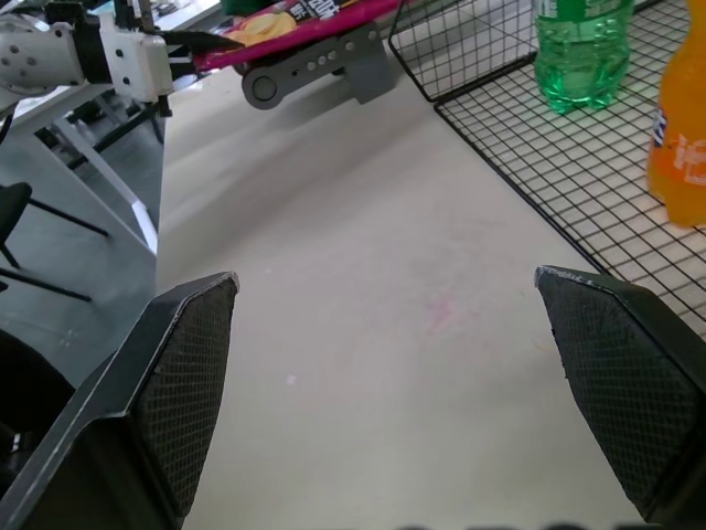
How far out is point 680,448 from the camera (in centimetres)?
6.0

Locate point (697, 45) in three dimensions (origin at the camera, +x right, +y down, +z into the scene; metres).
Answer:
(0.143, -0.089, 0.175)

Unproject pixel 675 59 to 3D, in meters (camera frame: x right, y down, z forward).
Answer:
(0.145, -0.091, 0.190)

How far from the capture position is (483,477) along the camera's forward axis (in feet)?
0.602

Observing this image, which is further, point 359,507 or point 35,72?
point 35,72

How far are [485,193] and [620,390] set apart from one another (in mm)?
244

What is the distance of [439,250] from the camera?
0.280 meters

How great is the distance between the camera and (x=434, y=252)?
280mm

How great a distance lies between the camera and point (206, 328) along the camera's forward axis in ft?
0.267

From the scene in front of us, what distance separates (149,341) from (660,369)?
0.252 ft

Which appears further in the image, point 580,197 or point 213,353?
point 580,197

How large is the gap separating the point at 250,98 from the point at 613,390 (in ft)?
1.261

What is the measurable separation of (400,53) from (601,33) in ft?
0.750

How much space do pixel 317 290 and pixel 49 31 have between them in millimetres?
286

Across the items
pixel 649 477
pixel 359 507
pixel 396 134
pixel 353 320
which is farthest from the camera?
pixel 396 134

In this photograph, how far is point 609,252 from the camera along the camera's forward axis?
24.0cm

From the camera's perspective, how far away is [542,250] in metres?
0.254

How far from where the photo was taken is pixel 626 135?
296 millimetres

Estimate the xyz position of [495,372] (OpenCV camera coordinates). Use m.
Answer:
(0.074, 0.053, 0.213)

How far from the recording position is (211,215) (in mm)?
400

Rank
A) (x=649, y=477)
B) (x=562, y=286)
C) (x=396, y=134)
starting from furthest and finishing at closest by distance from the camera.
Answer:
(x=396, y=134) → (x=562, y=286) → (x=649, y=477)

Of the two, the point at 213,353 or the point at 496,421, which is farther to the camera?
the point at 496,421

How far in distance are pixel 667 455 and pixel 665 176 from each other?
0.197 meters
